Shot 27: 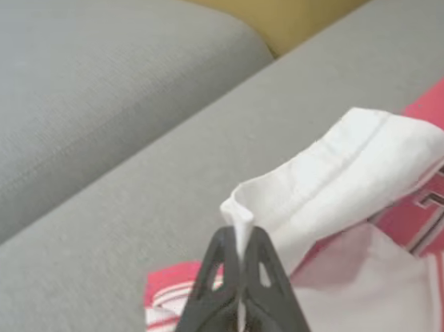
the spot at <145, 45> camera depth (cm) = 59.0
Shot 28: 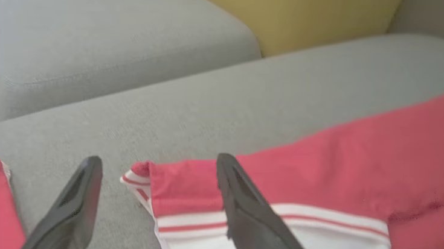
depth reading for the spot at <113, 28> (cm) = 56.8
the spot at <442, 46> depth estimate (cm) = 61.8
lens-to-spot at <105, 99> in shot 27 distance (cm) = 52.2
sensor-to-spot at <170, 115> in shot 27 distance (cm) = 54.6
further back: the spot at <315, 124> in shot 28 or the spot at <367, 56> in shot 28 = spot at <367, 56> in shot 28
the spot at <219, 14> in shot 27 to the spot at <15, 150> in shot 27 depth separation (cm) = 18.9
